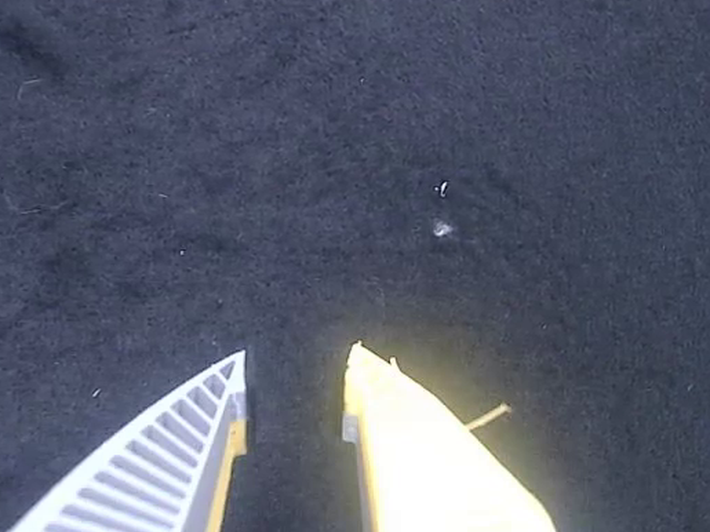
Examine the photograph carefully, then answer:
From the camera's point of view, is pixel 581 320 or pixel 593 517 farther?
pixel 581 320

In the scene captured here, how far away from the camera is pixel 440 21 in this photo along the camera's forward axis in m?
0.282

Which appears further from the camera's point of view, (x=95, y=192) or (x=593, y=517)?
(x=593, y=517)

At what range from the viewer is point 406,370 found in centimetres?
20.7

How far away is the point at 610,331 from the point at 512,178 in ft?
0.239

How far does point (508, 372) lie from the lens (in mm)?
223

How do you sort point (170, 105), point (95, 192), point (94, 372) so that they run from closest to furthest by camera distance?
point (94, 372)
point (95, 192)
point (170, 105)

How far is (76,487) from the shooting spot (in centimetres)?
9.3

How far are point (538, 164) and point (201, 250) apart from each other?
0.498 ft

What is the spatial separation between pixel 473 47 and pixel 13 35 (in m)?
0.184

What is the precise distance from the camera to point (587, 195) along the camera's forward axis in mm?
276

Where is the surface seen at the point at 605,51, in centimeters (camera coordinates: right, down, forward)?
(12.4, -10.6, 31.9)

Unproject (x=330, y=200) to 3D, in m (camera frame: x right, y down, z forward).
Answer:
(-0.009, -0.023, 0.222)

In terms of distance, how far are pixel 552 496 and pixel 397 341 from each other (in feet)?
0.242

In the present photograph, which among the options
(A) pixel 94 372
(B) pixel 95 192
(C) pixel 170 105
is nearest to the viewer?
(A) pixel 94 372

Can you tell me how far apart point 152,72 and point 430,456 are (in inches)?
6.67

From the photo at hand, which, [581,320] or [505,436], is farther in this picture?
[581,320]

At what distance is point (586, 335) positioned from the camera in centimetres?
24.4

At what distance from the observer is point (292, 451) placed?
18.2 cm

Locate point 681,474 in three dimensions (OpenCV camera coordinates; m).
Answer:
(0.122, 0.078, 0.235)

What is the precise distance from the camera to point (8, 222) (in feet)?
0.577

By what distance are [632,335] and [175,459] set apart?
206 millimetres

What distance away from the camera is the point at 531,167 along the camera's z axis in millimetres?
269
